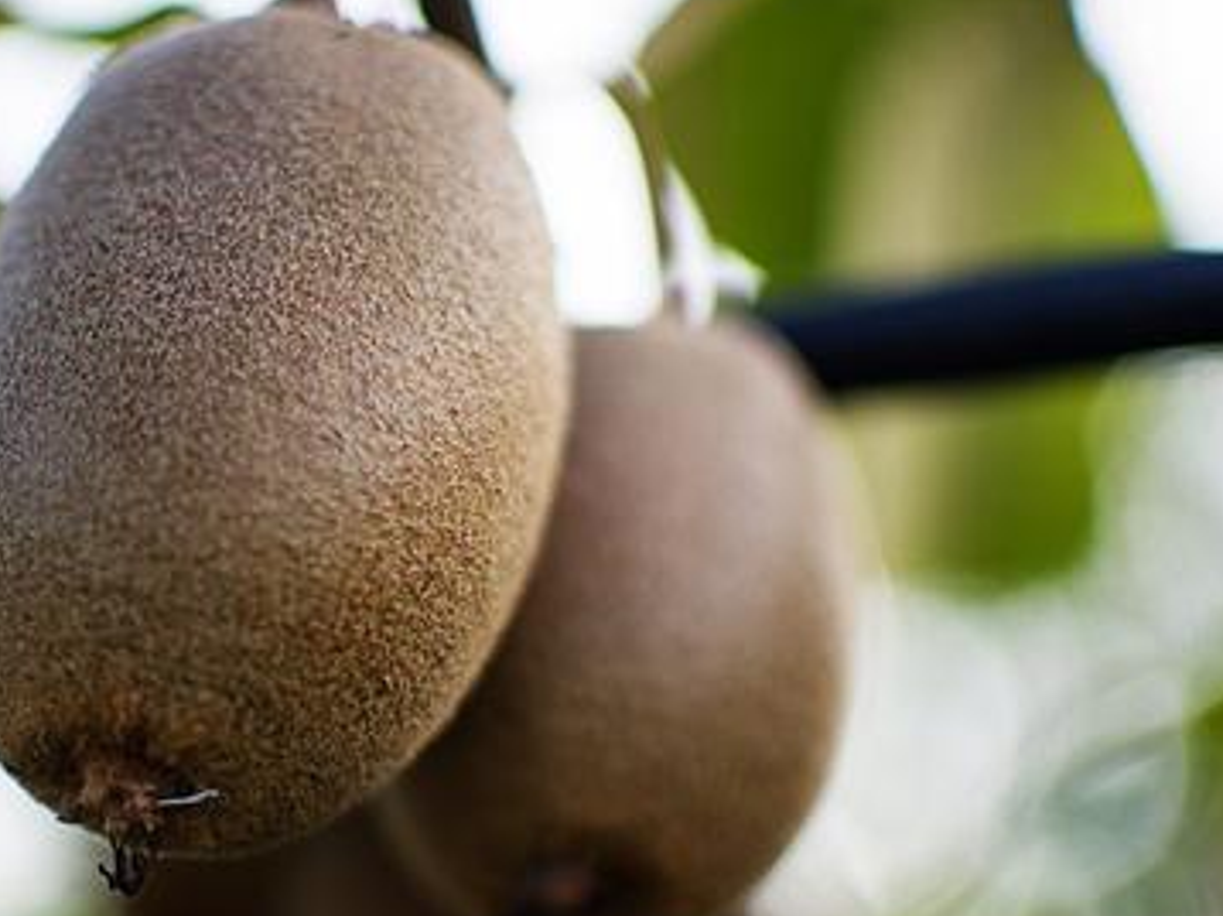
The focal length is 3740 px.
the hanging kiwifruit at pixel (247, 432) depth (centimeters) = 29.3
